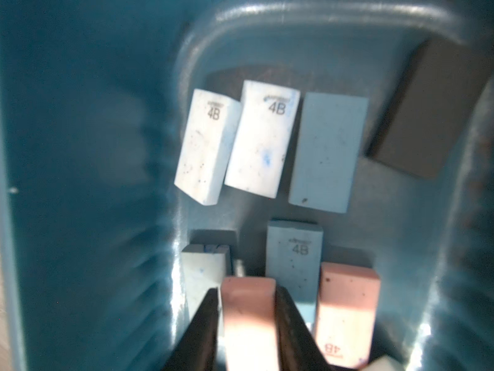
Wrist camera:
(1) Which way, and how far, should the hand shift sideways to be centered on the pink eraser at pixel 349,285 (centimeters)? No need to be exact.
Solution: 5 cm right, roughly.
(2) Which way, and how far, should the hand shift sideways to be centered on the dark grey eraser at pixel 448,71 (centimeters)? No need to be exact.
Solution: 7 cm right, roughly.
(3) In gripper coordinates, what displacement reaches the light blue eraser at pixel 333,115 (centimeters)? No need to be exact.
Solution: It's 3 cm right, 7 cm up and 2 cm forward.
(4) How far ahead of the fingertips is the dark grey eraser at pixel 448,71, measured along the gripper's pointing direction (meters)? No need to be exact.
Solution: 0.02 m or so.
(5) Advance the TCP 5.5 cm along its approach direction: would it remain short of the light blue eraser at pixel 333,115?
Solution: no
